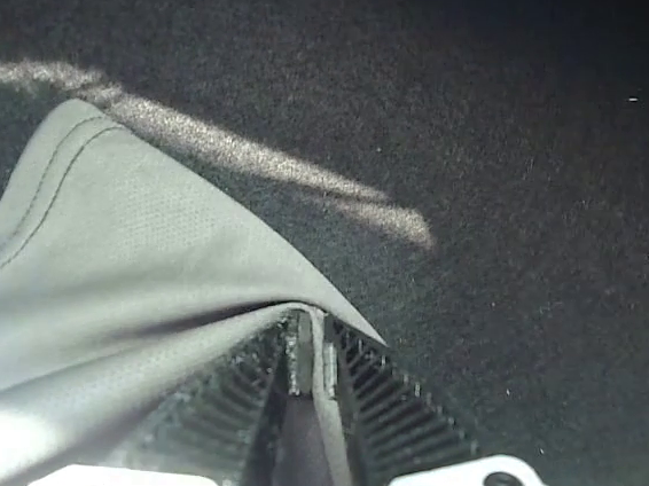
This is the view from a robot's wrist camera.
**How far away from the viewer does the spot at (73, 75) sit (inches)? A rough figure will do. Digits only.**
7

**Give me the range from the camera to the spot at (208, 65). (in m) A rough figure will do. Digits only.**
0.18

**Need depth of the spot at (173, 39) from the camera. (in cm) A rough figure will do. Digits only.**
18

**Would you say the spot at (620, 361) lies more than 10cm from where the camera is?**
yes

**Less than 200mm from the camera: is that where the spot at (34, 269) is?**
yes

